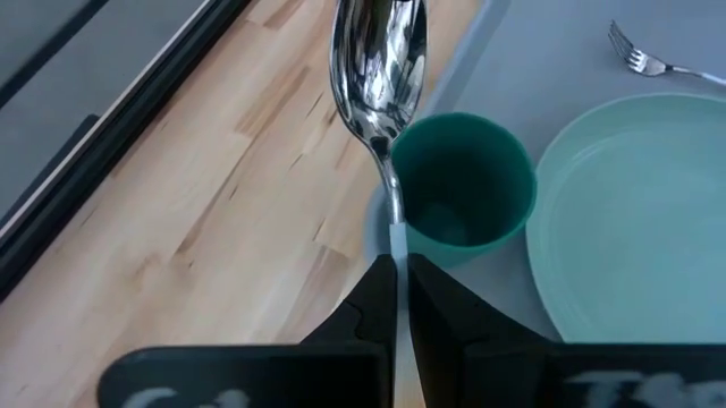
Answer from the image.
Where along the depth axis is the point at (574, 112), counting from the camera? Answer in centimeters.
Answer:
31.9 cm
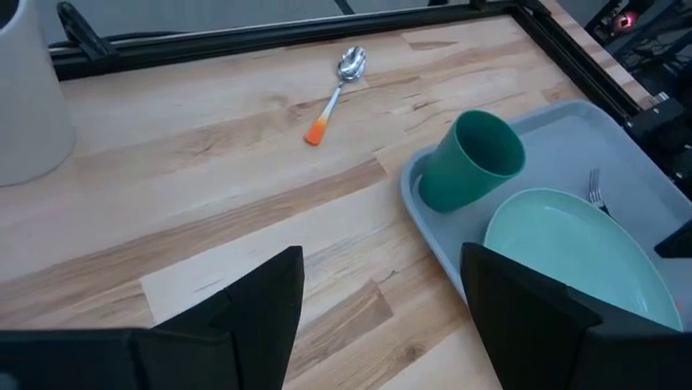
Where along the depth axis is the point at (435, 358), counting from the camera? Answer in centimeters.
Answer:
32.7 cm
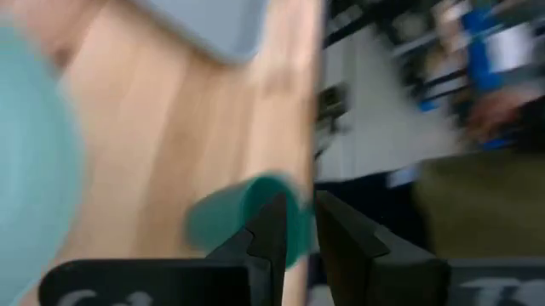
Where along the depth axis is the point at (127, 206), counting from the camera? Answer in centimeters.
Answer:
23.1 cm
